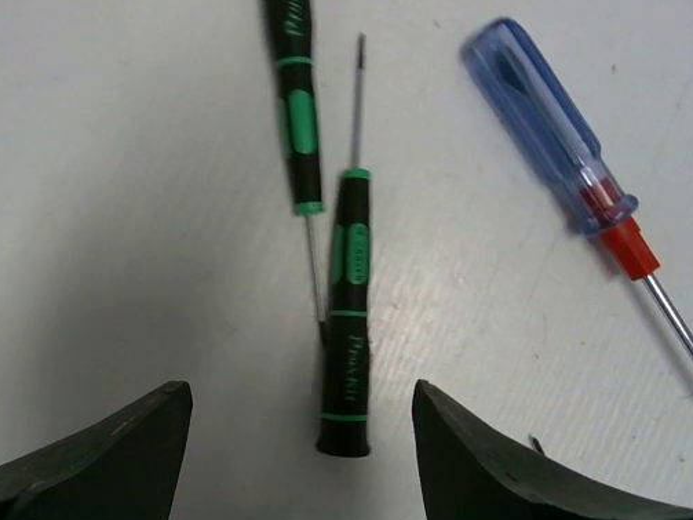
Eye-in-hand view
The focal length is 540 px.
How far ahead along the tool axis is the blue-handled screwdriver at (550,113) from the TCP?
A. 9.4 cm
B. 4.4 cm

A

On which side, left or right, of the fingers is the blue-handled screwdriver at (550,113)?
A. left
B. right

B

